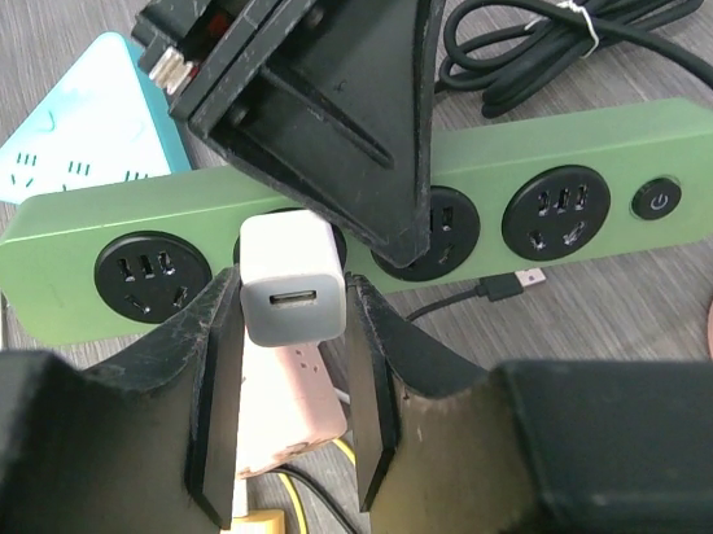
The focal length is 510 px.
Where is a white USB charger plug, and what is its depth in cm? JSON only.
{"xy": [293, 294], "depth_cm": 13.3}
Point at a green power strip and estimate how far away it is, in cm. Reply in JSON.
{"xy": [638, 144], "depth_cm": 15.4}
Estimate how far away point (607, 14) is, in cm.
27.1
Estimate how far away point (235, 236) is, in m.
0.156
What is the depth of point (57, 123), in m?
0.314
